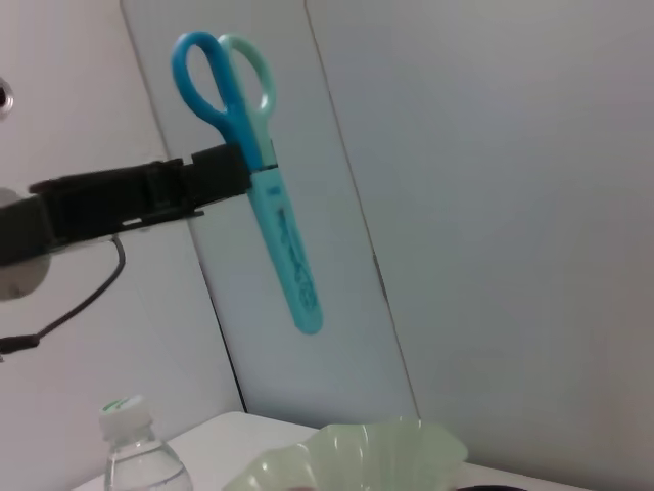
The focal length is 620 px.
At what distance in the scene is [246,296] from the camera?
85.8 centimetres

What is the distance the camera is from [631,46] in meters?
0.384

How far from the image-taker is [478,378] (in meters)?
0.561

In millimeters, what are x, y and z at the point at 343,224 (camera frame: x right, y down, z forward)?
(10, -23, 647)

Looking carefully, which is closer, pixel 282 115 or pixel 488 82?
pixel 488 82

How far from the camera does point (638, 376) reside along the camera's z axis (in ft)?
1.456

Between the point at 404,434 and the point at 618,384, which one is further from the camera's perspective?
the point at 404,434

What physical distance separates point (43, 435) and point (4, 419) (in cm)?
5.1

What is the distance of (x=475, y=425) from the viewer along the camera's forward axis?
22.89 inches

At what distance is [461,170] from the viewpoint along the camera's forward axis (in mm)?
510

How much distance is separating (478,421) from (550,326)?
0.138 meters

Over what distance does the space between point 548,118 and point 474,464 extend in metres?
0.336

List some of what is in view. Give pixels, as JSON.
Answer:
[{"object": "scissors", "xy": [268, 195]}]

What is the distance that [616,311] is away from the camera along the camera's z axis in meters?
0.442

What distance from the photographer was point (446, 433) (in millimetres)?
522

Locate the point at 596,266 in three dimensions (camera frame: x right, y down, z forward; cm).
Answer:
(18.6, 1.4, 44.4)

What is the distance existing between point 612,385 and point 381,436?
21.7 centimetres

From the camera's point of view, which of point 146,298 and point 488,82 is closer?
point 488,82
